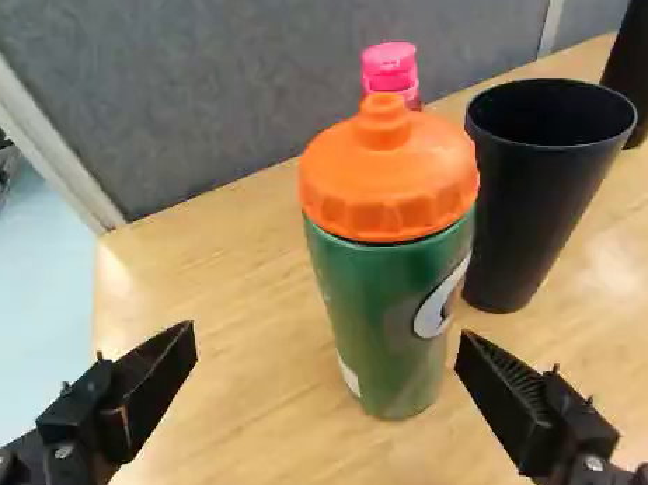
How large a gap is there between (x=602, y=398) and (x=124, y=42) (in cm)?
57.2

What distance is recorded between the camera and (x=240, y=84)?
18.59 inches

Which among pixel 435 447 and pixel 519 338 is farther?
pixel 519 338

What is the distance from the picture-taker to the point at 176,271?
40.0 cm

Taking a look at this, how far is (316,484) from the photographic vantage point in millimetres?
221

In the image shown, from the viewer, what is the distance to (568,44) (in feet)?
2.308

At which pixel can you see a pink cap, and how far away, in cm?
(390, 67), 29.4 cm

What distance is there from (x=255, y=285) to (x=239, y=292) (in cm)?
1.9

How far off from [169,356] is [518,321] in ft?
0.899

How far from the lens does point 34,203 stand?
2097mm

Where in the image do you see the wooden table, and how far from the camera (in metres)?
(243, 471), 0.234 metres

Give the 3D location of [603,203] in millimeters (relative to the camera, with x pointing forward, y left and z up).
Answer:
(363, -307, 42)

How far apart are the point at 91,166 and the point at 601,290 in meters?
0.592

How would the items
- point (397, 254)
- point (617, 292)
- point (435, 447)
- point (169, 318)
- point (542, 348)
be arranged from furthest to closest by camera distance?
point (169, 318)
point (617, 292)
point (542, 348)
point (435, 447)
point (397, 254)

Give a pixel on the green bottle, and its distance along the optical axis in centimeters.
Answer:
(387,310), 13.9 centimeters

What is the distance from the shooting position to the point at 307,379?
27.6 centimetres

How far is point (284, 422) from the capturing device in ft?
0.834

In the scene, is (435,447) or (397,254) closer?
(397,254)

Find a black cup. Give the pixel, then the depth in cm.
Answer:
[537,191], 19.4 cm

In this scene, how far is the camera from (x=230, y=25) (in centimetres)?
42.9

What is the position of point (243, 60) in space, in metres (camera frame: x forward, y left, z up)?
(0.457, 0.108, 0.242)
